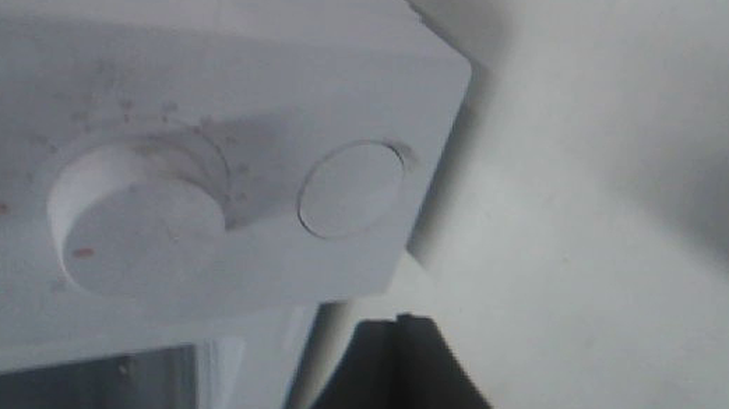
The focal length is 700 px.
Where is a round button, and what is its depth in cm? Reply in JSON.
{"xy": [354, 187], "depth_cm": 20.7}
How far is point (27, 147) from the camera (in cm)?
15.3
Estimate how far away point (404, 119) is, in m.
0.203
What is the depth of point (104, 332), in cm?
19.3
